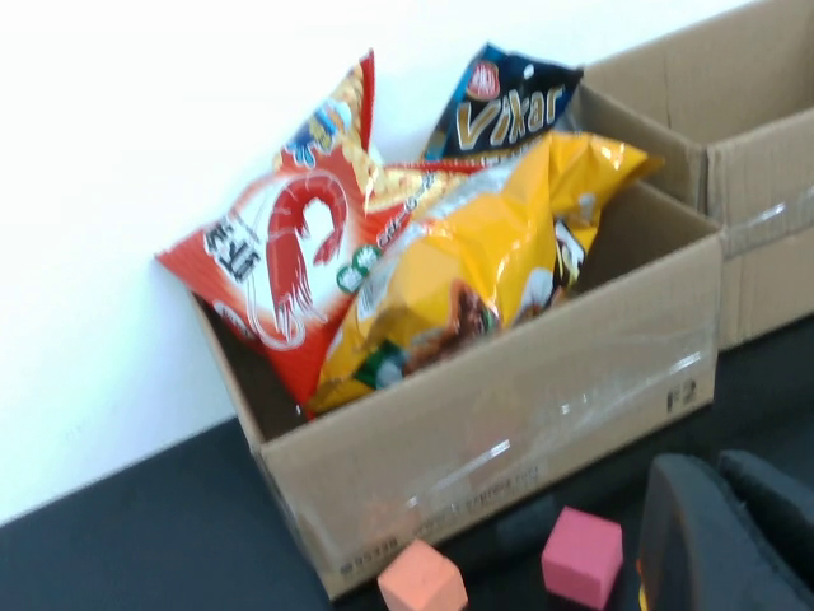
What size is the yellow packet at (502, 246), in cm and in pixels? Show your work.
True size ~ 22.8 cm
Edges: (320, 372), (640, 152)
Size in pixels = sqrt((640 - 320)**2 + (372 - 152)**2) = 388 px
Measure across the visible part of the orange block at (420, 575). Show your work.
True size ~ 4.8 cm
Edges: (379, 575), (461, 575)
Size in pixels = 461 - 379 = 82 px
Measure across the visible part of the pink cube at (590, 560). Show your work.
True size ~ 4.5 cm
Edges: (546, 543), (618, 571)
Size in pixels = sqrt((618 - 546)**2 + (571 - 543)**2) = 77 px
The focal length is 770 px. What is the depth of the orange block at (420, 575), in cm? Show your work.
Depth = focal length * true size / size in pixels = 770 * 4.8 / 82 = 45.1 cm
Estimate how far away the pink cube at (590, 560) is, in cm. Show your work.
Depth = focal length * true size / size in pixels = 770 * 4.5 / 77 = 45.0 cm
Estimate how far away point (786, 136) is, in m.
0.466
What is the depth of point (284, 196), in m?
0.475
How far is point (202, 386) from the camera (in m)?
0.617
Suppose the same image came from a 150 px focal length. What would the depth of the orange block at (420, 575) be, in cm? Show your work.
Depth = focal length * true size / size in pixels = 150 * 4.8 / 82 = 8.8 cm
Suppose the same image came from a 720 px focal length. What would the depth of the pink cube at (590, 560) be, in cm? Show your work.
Depth = focal length * true size / size in pixels = 720 * 4.5 / 77 = 42.1 cm
